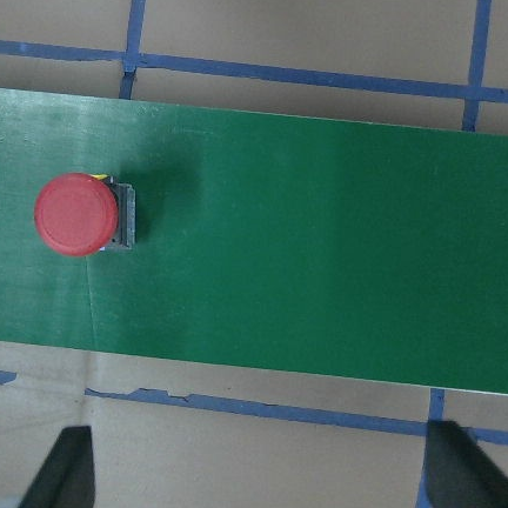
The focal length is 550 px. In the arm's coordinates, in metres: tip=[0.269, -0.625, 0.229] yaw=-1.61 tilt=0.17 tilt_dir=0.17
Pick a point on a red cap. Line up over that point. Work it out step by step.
Red cap: at (75, 207)
Spot straight below the gripper: (247, 350)
Offset right in the image: about -0.080 m
Offset up in the image: about 0.080 m
Image right, in the arm's axes = (cos(yaw), sin(yaw)) = (cos(-1.61), sin(-1.61)) = (-0.039, -0.999)
Image up, in the arm's axes = (-sin(yaw), cos(yaw)) = (0.999, -0.039)
Move = offset right * image right + offset up * image up = -0.080 * (-0.039, -0.999) + 0.080 * (0.999, -0.039) = (0.083, 0.077) m
New position = tip + move = (0.269, -0.625) + (0.083, 0.077) = (0.352, -0.548) m
Distance to move = sqrt(0.083^2 + 0.077^2) = 0.113 m
Lined up already (within 0.02 m)? 0.113 >= 0.02, so no
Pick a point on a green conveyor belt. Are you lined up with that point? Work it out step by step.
Green conveyor belt: at (415, 255)
Spot straight below the gripper: (247, 350)
Offset right in the image: about 0.100 m
Offset up in the image: about 0.053 m
Image right, in the arm's axes = (cos(yaw), sin(yaw)) = (cos(-1.61), sin(-1.61)) = (-0.039, -0.999)
Image up, in the arm's axes = (-sin(yaw), cos(yaw)) = (0.999, -0.039)
Move = offset right * image right + offset up * image up = 0.100 * (-0.039, -0.999) + 0.053 * (0.999, -0.039) = (0.049, -0.102) m
New position = tip + move = (0.269, -0.625) + (0.049, -0.102) = (0.318, -0.727) m
Distance to move = sqrt(0.049^2 + (-0.102)^2) = 0.113 m
Lined up (within 0.02 m)? 0.113 >= 0.02, so no
